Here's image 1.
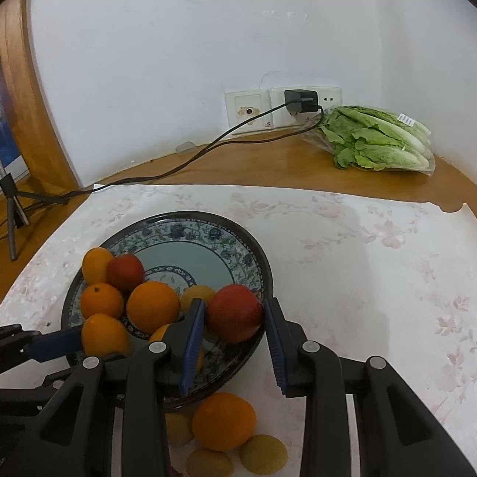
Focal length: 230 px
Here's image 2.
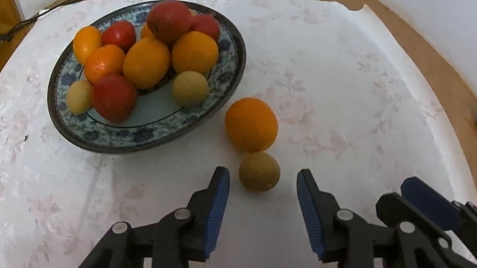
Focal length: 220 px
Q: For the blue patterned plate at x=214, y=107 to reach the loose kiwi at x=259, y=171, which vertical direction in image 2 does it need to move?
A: down
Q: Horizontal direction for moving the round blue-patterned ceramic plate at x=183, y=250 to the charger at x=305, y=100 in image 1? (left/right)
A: right
